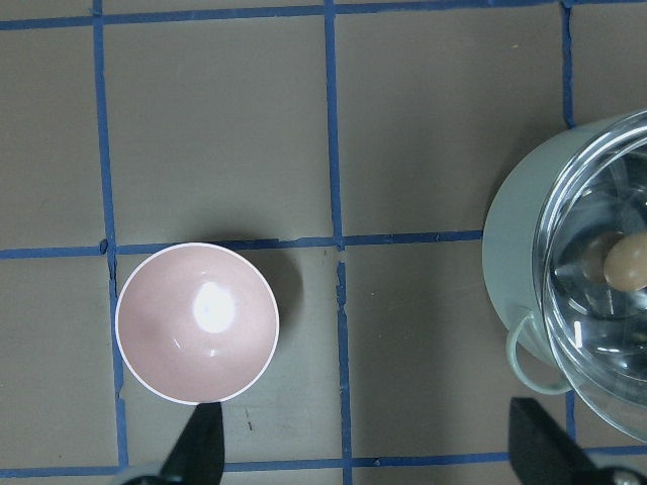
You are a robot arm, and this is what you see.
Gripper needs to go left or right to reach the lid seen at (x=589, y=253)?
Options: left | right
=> right
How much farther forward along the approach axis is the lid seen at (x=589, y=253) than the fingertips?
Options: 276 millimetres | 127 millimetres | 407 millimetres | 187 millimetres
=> 276 millimetres
